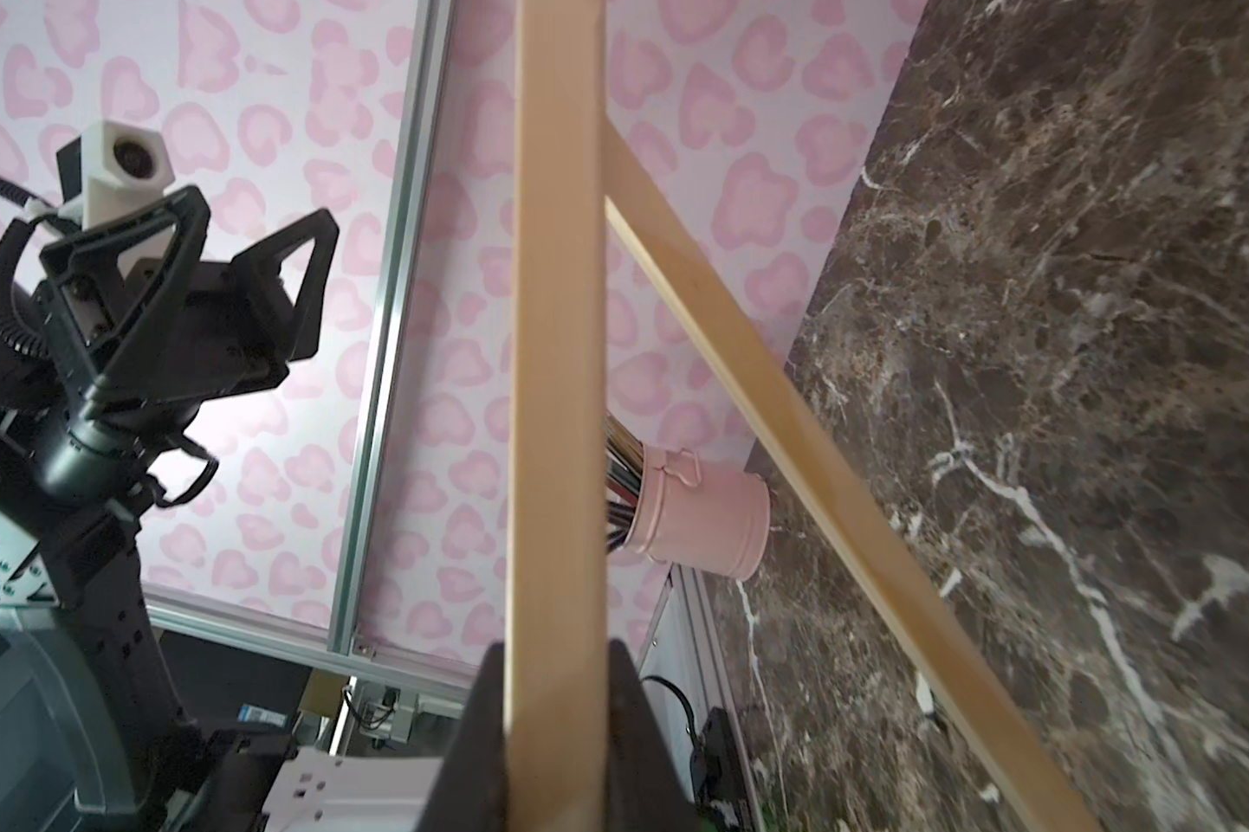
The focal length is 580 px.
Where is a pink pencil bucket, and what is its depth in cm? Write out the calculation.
Position in the image: (702, 510)
Edges: (640, 497), (767, 529)
Size in pixels = √((767 - 640)² + (529 - 497)²) = 131 px
Actual size ≈ 11.2 cm
Distance = focal length × actual size / size in pixels = 580 × 11.2 / 131 = 49.6 cm
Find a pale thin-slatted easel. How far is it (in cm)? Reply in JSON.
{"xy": [581, 171], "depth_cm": 8.0}
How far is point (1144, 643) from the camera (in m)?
0.201
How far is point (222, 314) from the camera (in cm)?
31.1
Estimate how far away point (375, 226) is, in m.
0.614
